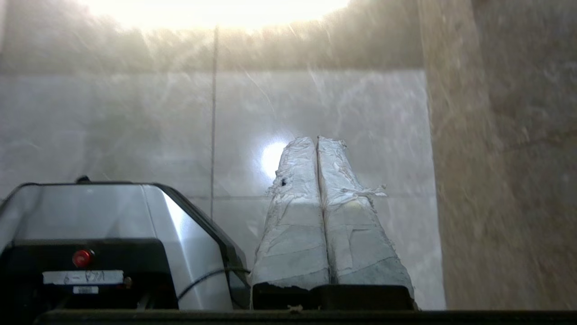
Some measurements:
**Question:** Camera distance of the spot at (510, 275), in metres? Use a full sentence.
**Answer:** The spot at (510, 275) lies at roughly 0.507 m from the camera.

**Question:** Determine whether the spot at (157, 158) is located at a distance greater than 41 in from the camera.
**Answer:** no

